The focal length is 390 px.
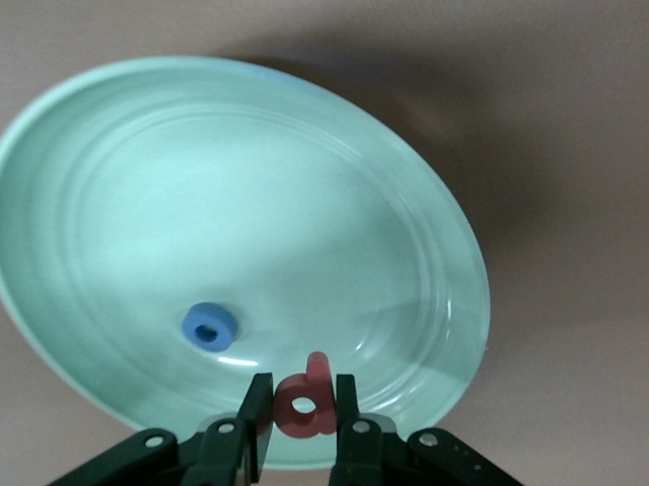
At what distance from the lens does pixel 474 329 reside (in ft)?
0.475

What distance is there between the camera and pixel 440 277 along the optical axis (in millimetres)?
148

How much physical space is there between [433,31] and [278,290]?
0.372 ft

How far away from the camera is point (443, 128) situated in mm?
133

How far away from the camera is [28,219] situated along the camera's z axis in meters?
0.152

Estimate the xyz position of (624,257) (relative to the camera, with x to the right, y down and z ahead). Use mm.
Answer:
(114, 4, 150)

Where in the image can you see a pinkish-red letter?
(305,404)

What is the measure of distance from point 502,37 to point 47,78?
0.510 ft

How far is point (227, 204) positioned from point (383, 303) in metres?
0.076

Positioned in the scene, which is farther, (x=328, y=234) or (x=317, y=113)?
(x=328, y=234)

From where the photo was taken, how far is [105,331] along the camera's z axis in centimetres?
18.9

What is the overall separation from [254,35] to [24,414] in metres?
0.276

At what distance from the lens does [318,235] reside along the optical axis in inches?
6.13

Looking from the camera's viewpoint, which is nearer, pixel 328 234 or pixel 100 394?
pixel 328 234

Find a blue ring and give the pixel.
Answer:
(209, 325)

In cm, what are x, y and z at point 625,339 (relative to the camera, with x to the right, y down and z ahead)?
(13.0, 4.0, 17.0)

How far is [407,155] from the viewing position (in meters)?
0.113

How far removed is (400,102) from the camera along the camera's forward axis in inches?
5.14

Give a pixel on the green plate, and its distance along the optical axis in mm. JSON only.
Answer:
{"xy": [152, 181], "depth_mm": 152}

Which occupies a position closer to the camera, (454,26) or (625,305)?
(454,26)
